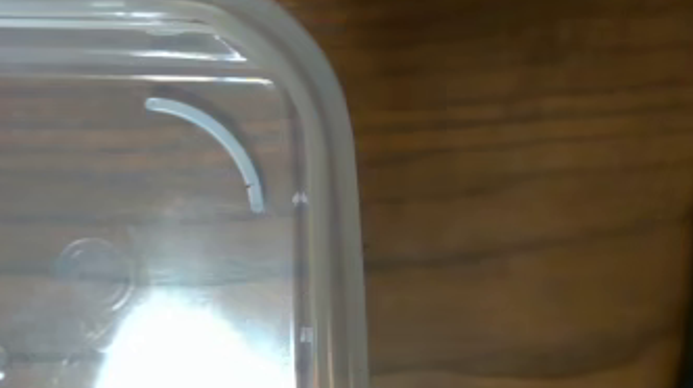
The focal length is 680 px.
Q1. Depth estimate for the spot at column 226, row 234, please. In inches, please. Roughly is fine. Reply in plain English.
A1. The spot at column 226, row 234 sits about 7 inches away.

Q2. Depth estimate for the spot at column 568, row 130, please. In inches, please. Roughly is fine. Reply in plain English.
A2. The spot at column 568, row 130 sits about 7 inches away.

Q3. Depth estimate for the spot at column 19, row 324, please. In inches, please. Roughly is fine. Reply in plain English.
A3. The spot at column 19, row 324 sits about 7 inches away.

